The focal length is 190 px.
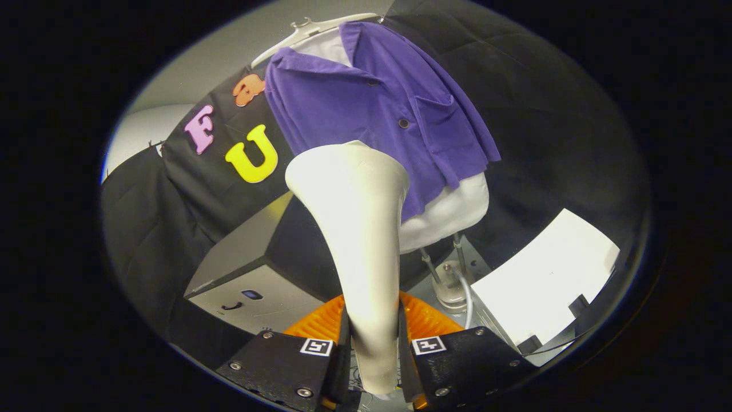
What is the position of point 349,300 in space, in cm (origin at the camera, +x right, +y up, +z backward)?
(-1.3, -6.1, -10.2)

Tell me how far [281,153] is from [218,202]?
506 mm

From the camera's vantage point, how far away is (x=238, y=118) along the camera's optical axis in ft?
2.070

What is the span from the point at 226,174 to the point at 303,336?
1.030 meters

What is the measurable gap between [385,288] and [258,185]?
0.927 metres

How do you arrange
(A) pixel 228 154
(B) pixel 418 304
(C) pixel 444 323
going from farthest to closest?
1. (A) pixel 228 154
2. (B) pixel 418 304
3. (C) pixel 444 323

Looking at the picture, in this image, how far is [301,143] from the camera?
328mm

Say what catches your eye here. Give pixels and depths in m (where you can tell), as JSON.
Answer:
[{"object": "grey box", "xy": [251, 280]}, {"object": "white padded form", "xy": [451, 212]}, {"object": "cream-white garment steamer", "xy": [358, 229], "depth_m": 0.107}, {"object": "white hanger", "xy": [309, 28]}, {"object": "white board", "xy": [543, 280]}, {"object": "purple shirt", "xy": [366, 103]}]

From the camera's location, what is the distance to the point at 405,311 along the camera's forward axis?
10.1cm

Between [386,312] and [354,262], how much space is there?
0.132 feet

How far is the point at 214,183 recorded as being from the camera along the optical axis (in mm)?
743

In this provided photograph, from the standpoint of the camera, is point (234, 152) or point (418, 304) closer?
point (418, 304)

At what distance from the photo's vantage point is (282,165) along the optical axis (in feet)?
2.555

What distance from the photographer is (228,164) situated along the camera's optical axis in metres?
0.725

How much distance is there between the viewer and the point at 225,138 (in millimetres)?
660

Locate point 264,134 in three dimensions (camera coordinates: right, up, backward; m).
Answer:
(-0.495, 0.419, -0.697)

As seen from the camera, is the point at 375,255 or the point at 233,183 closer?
the point at 375,255
